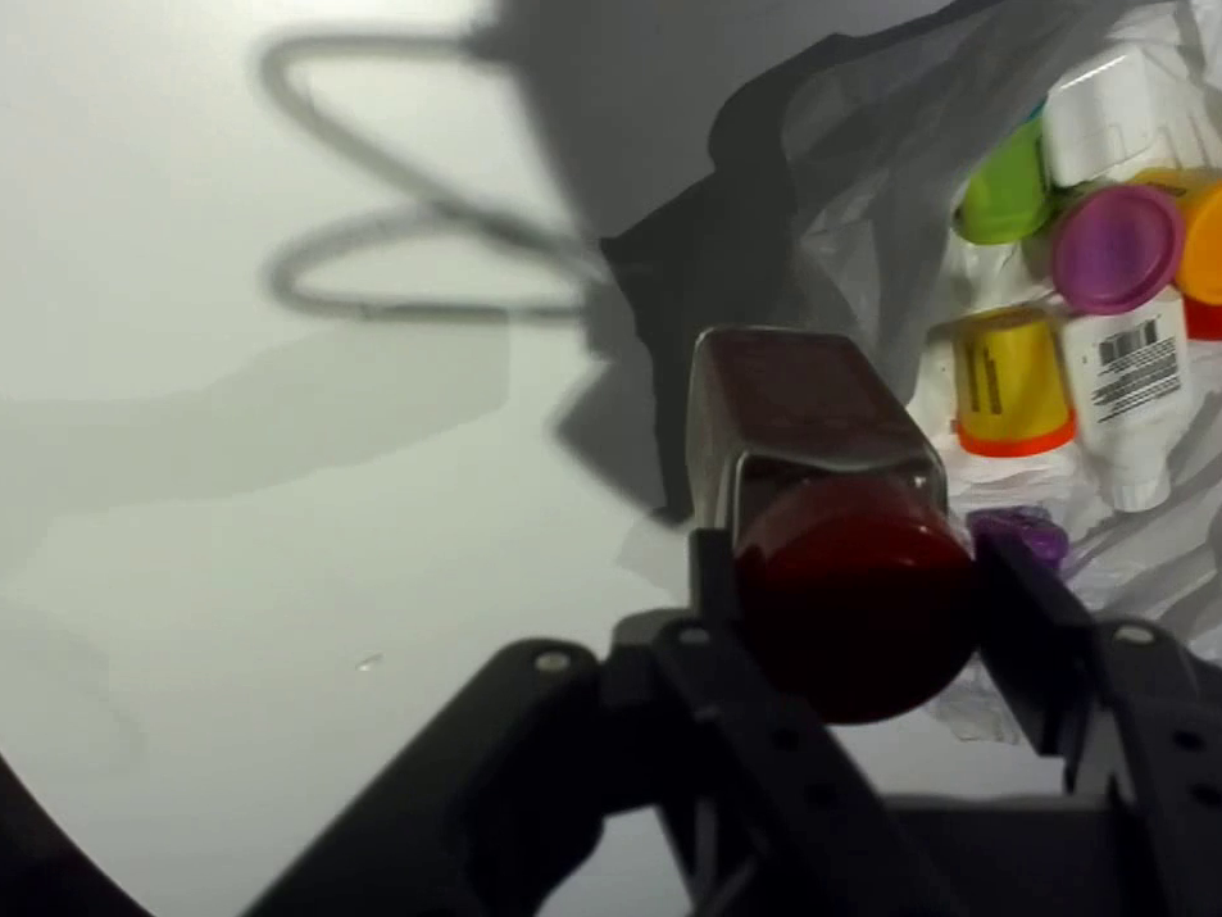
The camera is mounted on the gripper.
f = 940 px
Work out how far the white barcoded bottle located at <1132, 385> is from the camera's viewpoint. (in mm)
The white barcoded bottle located at <1132, 385> sits about 415 mm away.
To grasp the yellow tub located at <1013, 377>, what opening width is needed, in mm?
Probably around 46 mm.
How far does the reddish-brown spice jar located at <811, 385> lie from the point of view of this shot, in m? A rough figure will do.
Depth: 0.21 m.
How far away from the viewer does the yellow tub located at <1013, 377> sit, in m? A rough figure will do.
0.40 m from the camera.
